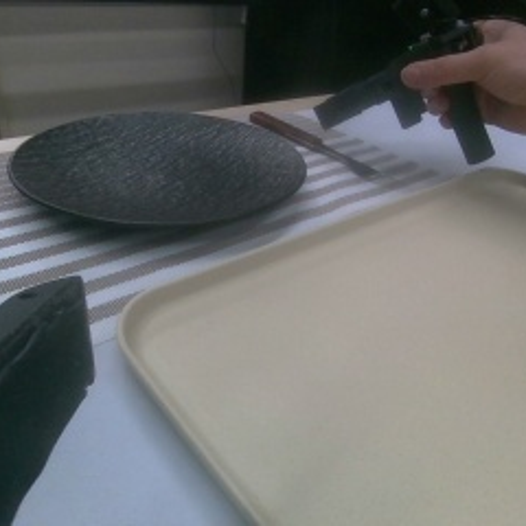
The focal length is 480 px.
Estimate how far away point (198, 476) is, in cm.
16.9
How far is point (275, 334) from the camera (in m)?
0.23
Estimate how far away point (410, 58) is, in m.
0.37
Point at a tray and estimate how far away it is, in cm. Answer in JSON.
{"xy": [417, 329], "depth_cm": 24.4}
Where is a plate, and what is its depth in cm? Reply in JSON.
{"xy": [156, 167], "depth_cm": 37.3}
